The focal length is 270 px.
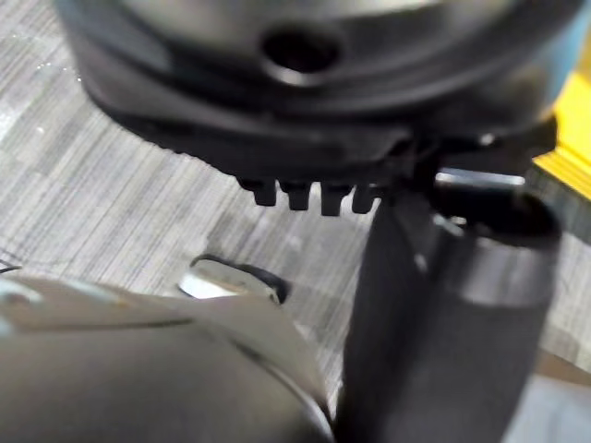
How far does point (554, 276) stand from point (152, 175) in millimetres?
653

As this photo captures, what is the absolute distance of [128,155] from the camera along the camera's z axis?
1.872 feet

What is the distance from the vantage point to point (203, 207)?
1.896ft

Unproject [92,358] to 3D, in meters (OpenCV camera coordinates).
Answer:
(-0.066, 0.038, 0.085)

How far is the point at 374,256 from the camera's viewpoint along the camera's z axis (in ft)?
0.197

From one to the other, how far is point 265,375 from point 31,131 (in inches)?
29.27

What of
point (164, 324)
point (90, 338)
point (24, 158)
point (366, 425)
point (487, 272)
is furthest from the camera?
point (24, 158)

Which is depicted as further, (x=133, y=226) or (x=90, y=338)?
(x=133, y=226)

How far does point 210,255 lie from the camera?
0.575 m

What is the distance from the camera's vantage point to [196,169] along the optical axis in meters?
0.580

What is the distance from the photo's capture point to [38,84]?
0.562 m

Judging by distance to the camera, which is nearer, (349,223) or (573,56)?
(573,56)

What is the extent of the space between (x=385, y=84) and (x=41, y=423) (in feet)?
0.318

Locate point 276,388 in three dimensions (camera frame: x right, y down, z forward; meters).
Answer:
(-0.015, 0.070, 0.128)

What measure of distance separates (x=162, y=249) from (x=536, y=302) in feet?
2.046

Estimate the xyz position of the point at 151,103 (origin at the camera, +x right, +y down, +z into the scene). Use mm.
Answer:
(-27, -23, 49)

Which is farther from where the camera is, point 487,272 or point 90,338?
point 90,338

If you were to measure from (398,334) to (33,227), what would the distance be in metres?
0.754

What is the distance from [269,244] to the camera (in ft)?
1.923

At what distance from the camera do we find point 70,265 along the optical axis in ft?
1.820

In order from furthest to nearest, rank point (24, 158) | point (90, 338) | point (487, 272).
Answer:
1. point (24, 158)
2. point (90, 338)
3. point (487, 272)

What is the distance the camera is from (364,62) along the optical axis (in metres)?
0.042

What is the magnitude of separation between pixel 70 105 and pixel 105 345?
0.701 m
